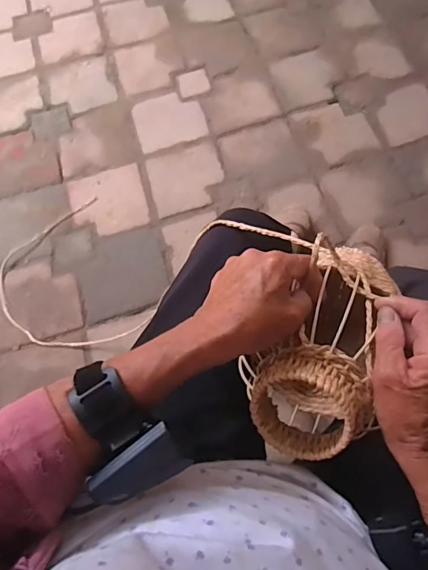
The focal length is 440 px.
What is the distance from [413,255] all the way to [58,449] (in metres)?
0.873

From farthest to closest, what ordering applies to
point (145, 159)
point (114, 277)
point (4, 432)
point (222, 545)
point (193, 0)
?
point (193, 0) > point (145, 159) > point (114, 277) > point (4, 432) > point (222, 545)

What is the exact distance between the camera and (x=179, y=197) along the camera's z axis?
1108mm

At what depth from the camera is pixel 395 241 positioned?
0.986 m

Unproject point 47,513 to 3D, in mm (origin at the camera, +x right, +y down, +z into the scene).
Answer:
(-107, 150, 313)

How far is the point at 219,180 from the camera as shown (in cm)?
111.7

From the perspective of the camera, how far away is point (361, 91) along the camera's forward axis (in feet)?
3.844

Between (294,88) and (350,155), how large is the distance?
0.271m

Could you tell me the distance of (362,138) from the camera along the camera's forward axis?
1.120 m

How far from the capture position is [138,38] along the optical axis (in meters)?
1.362

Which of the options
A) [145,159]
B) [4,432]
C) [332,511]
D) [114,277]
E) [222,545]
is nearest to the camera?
[222,545]

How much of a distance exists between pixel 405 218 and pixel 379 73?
46.7 cm

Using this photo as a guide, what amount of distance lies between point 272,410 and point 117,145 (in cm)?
98.5

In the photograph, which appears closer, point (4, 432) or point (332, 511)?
point (4, 432)

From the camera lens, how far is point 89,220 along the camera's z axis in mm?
1118

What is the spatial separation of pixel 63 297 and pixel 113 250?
0.503ft

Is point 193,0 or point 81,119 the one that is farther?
point 193,0

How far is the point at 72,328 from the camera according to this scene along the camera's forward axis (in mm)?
1020

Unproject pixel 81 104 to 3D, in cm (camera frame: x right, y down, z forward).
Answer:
(-36.6, -51.6, 128.1)

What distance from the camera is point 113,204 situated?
3.697 feet

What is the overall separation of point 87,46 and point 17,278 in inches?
30.09

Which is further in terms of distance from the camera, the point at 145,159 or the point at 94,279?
the point at 145,159

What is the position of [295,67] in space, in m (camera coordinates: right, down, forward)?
(0.237, -0.630, 1.230)
